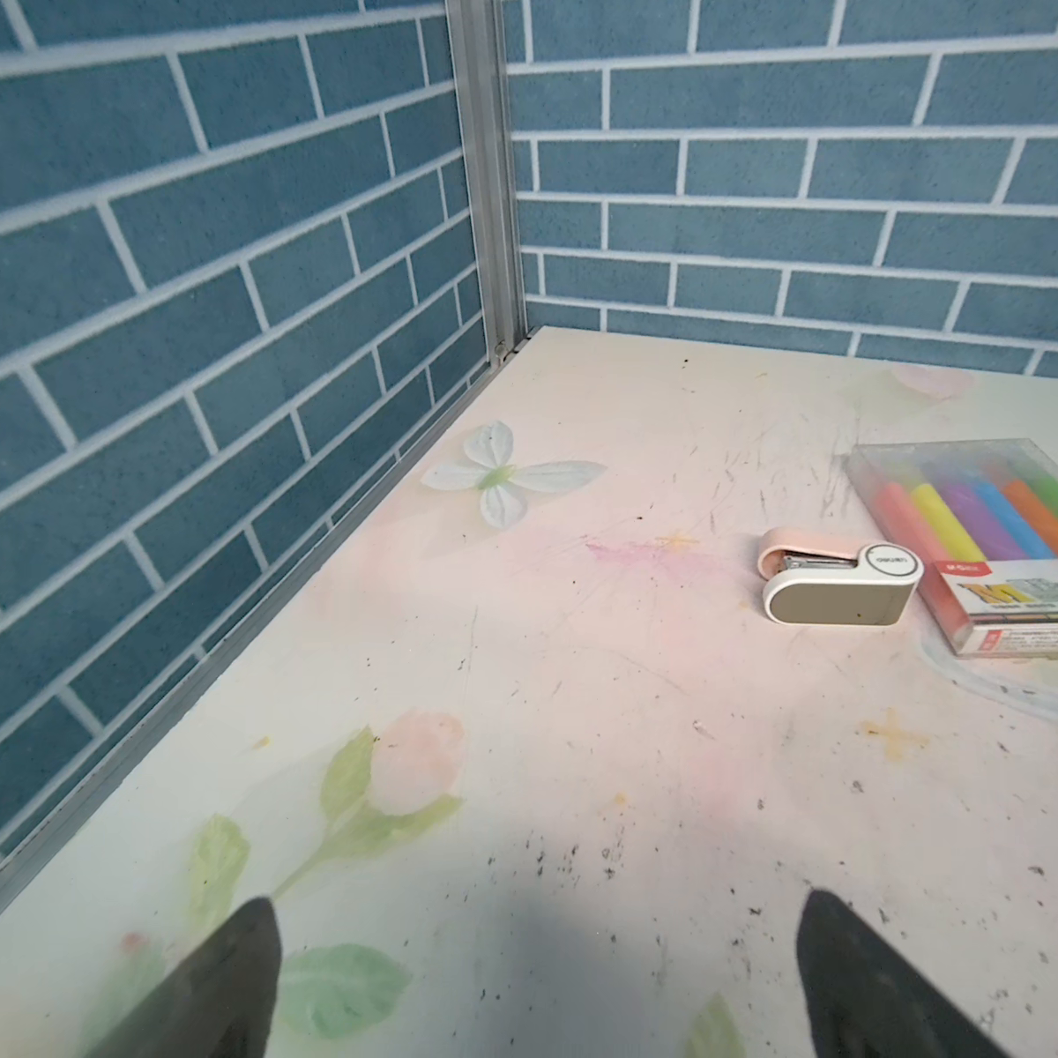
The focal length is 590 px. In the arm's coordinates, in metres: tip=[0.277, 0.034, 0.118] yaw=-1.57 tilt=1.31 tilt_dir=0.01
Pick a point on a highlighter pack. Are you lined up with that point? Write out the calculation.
Highlighter pack: at (1041, 578)
Going straight down, the gripper lands: below the image
Gap right in the image ≈ 0.228 m
Gap up in the image ≈ 0.160 m
Image right, in the arm's axes = (cos(yaw), sin(yaw)) = (cos(-1.57), sin(-1.57)) = (0.001, -1.000)
Image up, in the arm's axes = (-sin(yaw), cos(yaw)) = (1.000, 0.001)
Move = gap right × image right + gap up × image up = 0.228 × (0.001, -1.000) + 0.160 × (1.000, 0.001) = (0.160, -0.228) m
Goal = tip + move = (0.277, 0.034) + (0.160, -0.228) = (0.437, -0.194) m
Length of the move = √(0.160² + (-0.228)²) = 0.279 m
Lined up (within 0.02 m)? 0.279 ≥ 0.02, so no
